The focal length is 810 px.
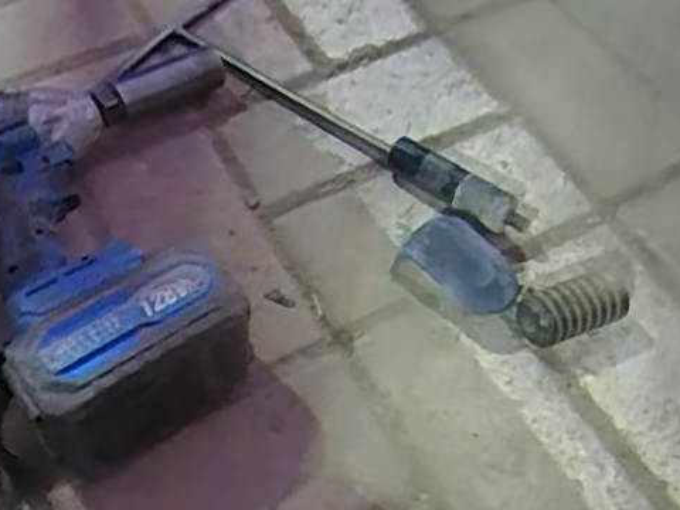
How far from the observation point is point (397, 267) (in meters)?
0.484

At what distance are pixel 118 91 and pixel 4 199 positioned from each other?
110 mm

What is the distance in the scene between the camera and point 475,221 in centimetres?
50.7

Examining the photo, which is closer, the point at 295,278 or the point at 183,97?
the point at 295,278

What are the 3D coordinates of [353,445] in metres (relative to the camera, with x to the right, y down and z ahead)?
(0.007, 0.102, 0.434)

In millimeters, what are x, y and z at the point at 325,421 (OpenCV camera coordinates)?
(-8, 91, 443)

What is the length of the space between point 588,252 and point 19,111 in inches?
14.40

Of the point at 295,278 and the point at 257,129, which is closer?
the point at 295,278

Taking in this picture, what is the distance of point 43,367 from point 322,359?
0.162 metres

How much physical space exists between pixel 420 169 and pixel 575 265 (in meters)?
0.116

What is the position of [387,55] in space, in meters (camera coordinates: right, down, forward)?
(0.037, -0.154, 0.627)

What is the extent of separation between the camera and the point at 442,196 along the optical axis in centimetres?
51.8

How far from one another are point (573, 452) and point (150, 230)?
287 millimetres

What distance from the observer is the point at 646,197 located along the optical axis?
0.546 meters

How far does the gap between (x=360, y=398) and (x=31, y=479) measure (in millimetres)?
178

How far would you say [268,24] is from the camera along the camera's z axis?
0.655 meters

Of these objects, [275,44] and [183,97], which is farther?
[275,44]

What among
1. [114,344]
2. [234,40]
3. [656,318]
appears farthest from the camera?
[234,40]

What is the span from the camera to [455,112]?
1.879 feet

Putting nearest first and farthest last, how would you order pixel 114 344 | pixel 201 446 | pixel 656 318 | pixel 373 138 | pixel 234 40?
pixel 114 344 < pixel 201 446 < pixel 656 318 < pixel 373 138 < pixel 234 40

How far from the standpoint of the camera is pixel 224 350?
16.48 inches

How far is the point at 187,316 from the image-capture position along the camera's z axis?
0.391 metres

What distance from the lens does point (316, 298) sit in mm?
485
